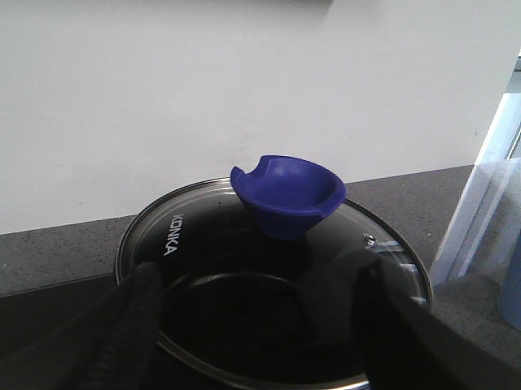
To face the metal-rimmed lid head-on, the arm should shift in its camera frame down.
Along the tool axis, the metal-rimmed lid sits beyond the tool tip by 5.1 cm.
